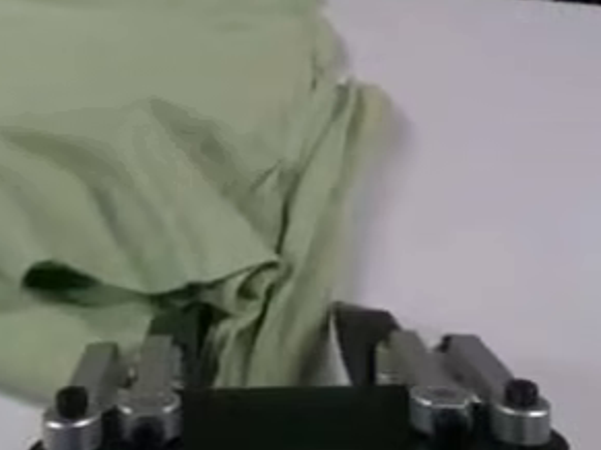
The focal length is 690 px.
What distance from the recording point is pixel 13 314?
0.229m

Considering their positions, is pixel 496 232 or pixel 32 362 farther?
pixel 496 232

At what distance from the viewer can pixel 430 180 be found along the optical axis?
1.065ft

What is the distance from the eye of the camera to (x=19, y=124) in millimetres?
304

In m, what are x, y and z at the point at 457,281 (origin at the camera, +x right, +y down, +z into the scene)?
(0.061, 0.022, 0.276)

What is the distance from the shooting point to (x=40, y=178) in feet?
0.854

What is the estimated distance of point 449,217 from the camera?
30.6 centimetres

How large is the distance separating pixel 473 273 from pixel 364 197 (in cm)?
6.0

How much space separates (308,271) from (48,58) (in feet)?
0.720

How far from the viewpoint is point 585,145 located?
1.176 feet

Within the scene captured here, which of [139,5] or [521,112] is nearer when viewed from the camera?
[521,112]

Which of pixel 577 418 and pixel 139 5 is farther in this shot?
pixel 139 5

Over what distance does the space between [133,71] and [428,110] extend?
164 mm

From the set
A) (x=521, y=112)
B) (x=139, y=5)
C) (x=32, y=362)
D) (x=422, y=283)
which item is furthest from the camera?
(x=139, y=5)

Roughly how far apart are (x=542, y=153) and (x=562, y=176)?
18 millimetres

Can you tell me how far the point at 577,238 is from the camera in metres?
0.302

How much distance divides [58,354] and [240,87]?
0.596 ft

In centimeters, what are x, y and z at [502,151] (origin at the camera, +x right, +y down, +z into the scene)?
(10.0, -3.7, 34.8)

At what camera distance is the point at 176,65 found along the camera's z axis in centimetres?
37.9

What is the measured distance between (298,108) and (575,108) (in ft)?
0.514

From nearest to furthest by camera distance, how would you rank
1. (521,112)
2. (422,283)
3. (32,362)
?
(32,362) < (422,283) < (521,112)

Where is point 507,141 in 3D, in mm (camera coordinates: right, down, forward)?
(105, -43, 354)

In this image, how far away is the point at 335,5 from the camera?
46.7 cm
